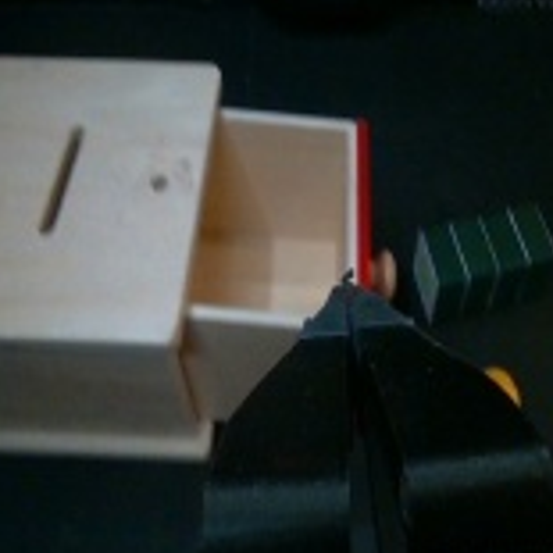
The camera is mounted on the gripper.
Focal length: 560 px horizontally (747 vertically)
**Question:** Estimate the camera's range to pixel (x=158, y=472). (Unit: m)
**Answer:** 0.357

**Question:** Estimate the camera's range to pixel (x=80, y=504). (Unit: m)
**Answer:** 0.352

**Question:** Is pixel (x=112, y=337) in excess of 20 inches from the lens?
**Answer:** no

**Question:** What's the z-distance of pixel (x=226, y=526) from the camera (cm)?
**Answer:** 7.3

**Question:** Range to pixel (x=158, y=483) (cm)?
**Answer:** 35.4

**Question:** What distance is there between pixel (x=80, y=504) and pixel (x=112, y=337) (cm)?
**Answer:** 12.1

